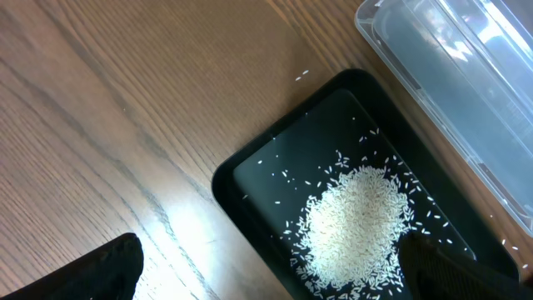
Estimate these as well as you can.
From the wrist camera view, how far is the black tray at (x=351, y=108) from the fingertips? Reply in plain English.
The black tray is located 227mm from the end effector's fingertips.

